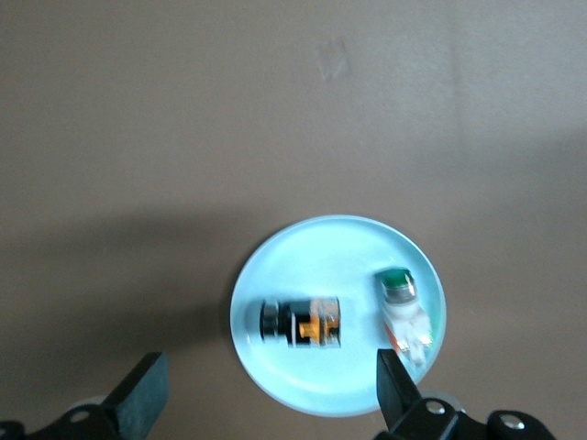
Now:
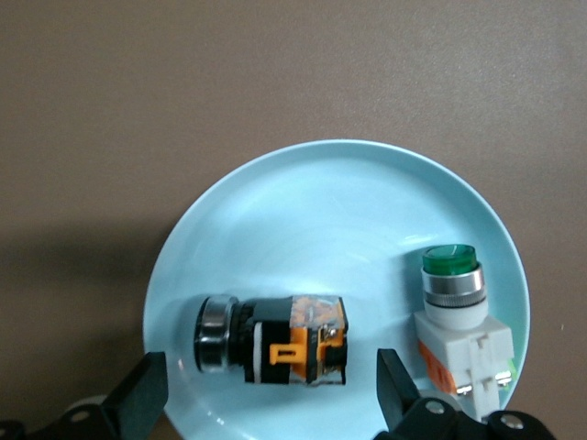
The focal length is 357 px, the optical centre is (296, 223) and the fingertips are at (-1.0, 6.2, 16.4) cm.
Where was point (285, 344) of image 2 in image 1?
[308, 326]
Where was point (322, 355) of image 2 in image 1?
[327, 332]
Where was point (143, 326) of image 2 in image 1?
[230, 316]
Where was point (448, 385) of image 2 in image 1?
[397, 347]
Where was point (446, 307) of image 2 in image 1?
[394, 304]
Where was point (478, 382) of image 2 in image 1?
[412, 345]
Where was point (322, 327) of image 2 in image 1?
[327, 318]
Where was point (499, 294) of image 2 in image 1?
[425, 293]
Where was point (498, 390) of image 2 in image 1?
[423, 349]
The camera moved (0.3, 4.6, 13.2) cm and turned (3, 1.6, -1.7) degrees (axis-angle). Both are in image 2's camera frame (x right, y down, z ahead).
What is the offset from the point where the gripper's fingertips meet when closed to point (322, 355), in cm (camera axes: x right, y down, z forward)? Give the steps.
Match in image 1: (327, 332)
Lens distortion: small
Without the rotation = (327, 332) rotated by (-3, -1.6, 1.7) degrees = (314, 353)
Parallax in x = 314 - 322 = -8 px, too small to triangulate
Depth ≈ 15.1 cm
Right of the camera = (x - centre x) · depth / focal length = (322 - 296) · 15.1 / 357 = 1.1 cm
Down from the camera = (y - centre y) · depth / focal length = (355 - 223) · 15.1 / 357 = 5.6 cm
From the fingertips = (right, down, depth) - fingertips = (1.1, 5.6, 15.1) - (-1.0, 6.2, 16.4) = (2.1, -0.6, -1.3) cm
Would closing now pinch that exact spot? maybe
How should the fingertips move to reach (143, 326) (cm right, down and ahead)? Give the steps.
Match in image 1: (230, 316)
Lens distortion: small
Without the rotation = (230, 316) rotated by (-3, -1.6, 1.7) degrees = (215, 335)
Parallax in x = 215 - 143 = 72 px
Pixels from centre = 215 - 296 = -81 px
Depth = (focal length · move right - pixels from centre · move ahead) / parallax = (357 · 0.3 - (-81) · 13.2) / 72 = (107.1 - (-1069.2)) / 72 = 1176.3 / 72 = 16.3 cm
Right of the camera = (x - centre x) · depth / focal length = (143 - 296) · 16.3 / 357 = -7.0 cm
Down from the camera = (y - centre y) · depth / focal length = (326 - 223) · 16.3 / 357 = 4.7 cm
From the fingertips = (right, down, depth) - fingertips = (-7.0, 4.7, 16.3) - (-1.0, 6.2, 16.4) = (-6.0, -1.5, -0.1) cm
Would closing now pinch that exact spot? no
